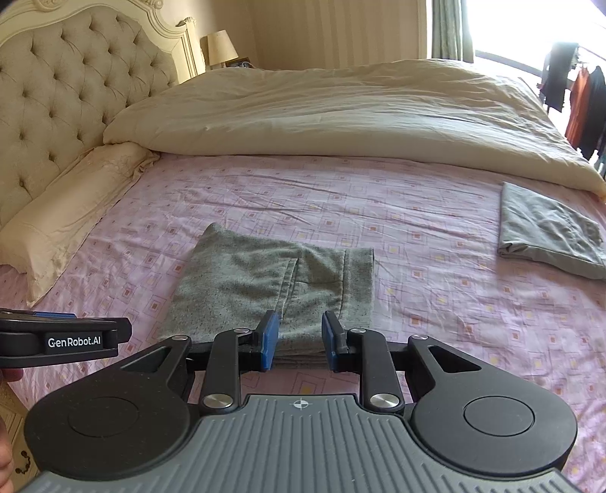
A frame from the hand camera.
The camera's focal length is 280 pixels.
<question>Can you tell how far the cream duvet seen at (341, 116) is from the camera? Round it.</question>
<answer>72 centimetres.</answer>
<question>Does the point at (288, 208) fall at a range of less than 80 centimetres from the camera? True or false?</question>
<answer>True.</answer>
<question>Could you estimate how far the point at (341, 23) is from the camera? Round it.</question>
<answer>153 centimetres.</answer>
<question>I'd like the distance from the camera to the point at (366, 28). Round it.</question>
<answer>148 centimetres.</answer>
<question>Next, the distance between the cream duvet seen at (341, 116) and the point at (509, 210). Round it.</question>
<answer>50 centimetres.</answer>
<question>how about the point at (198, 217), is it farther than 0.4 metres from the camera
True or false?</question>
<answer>True.</answer>
